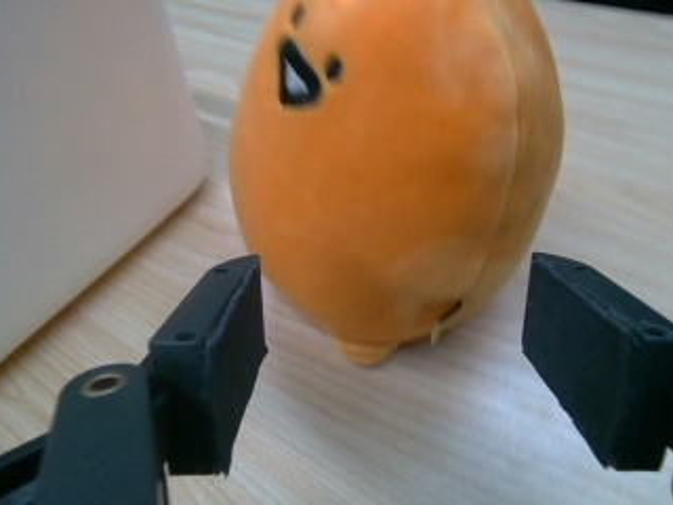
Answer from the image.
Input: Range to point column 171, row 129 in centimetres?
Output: Roughly 21.2 cm.
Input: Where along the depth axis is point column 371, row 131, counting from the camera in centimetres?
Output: Roughly 11.8 cm.
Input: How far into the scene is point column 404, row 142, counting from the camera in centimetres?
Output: Roughly 11.6 cm.
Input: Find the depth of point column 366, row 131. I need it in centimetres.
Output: Roughly 11.8 cm.
